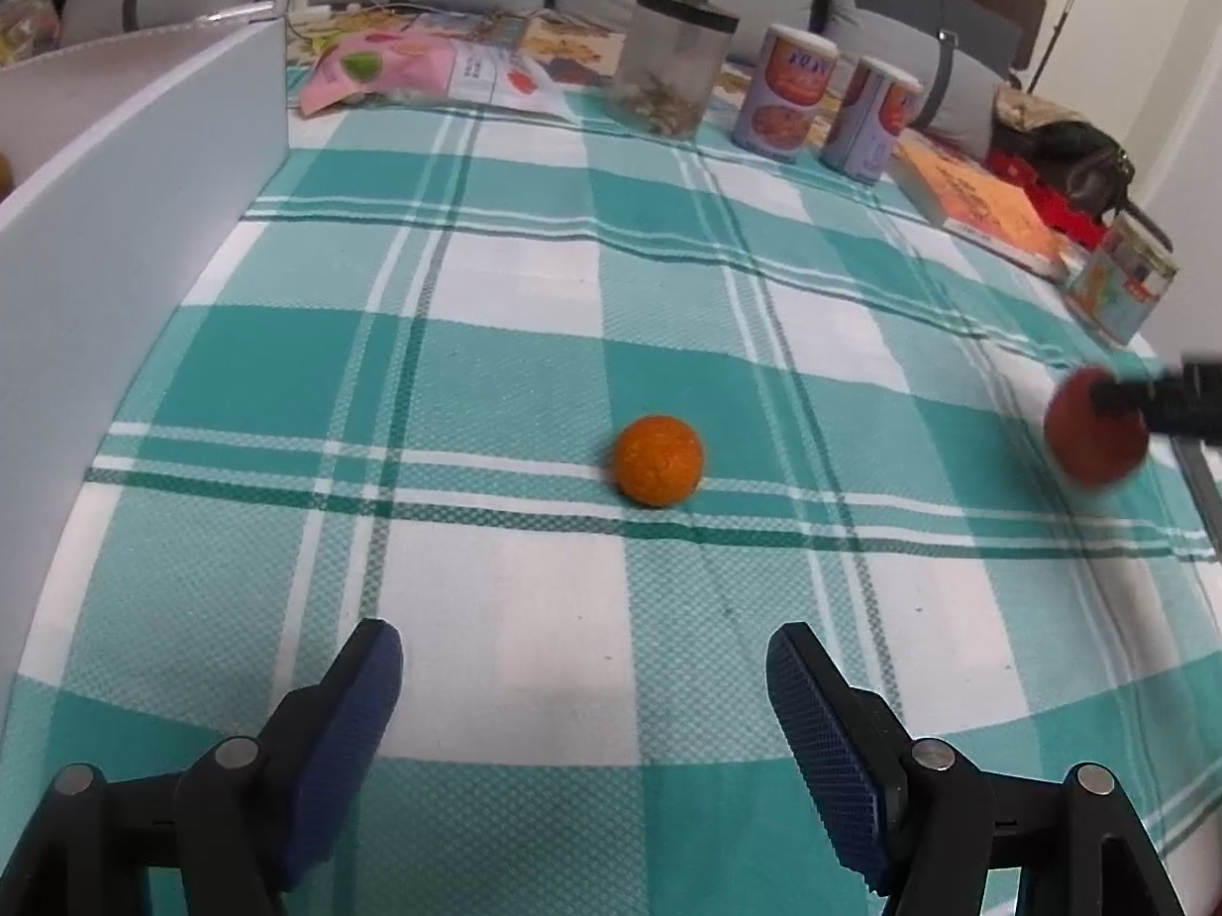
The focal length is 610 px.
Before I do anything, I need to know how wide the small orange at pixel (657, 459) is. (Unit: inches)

1.2 inches

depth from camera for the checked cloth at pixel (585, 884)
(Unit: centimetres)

13.4 centimetres

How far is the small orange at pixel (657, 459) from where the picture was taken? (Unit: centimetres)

20.2 centimetres

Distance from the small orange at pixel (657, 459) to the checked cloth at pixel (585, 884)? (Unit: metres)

0.133 metres

